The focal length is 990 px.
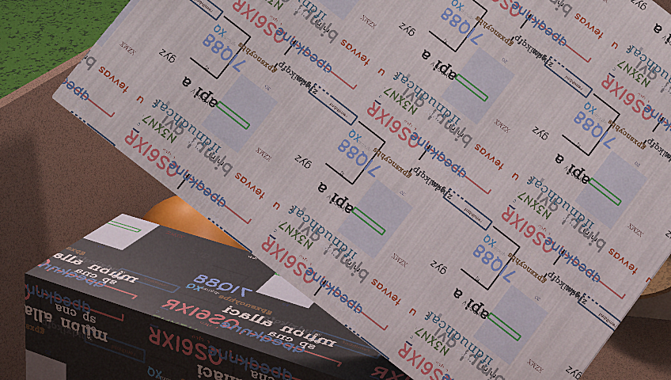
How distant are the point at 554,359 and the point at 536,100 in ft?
0.31

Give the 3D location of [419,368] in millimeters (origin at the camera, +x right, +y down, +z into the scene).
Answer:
(30, 63, 350)

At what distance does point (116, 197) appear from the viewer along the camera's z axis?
629 mm

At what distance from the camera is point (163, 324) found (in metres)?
0.41

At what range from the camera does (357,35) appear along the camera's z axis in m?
0.36

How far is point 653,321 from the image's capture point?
0.71 meters

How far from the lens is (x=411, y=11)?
14.15 inches

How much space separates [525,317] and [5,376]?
328 millimetres

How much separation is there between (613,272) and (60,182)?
0.34 m

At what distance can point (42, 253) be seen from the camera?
1.860 ft

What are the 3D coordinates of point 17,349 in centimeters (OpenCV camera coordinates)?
(-18.0, 9.0, 56.1)

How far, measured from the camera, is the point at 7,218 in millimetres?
532

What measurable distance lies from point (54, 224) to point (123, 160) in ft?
0.24

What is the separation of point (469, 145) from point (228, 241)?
0.916 feet

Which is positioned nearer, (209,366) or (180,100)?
(180,100)

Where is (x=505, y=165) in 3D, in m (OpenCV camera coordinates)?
(0.061, -0.009, 0.357)

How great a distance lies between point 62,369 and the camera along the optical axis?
443 mm

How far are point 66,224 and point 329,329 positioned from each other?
0.757 ft

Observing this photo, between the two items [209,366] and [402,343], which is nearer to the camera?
[402,343]

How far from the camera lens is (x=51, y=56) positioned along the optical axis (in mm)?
1186
